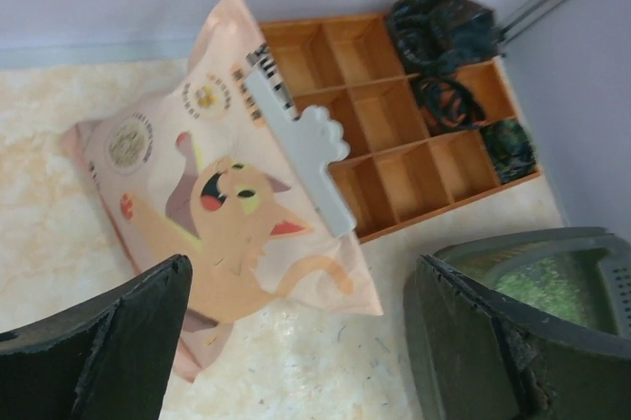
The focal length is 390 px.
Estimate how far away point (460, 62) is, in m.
0.506
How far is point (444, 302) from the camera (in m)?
0.119
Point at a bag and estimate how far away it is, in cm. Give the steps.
Location: (182, 160)
Opposite edges: (121, 240), (288, 162)
Apparent size = √((288 − 121)² + (240 − 162)²) = 184 px
Real size ≈ 15.6 cm
Distance from the camera = focal length × real size / apparent size = 390 × 15.6 / 184 = 33.1 cm
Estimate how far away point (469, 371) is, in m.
0.101
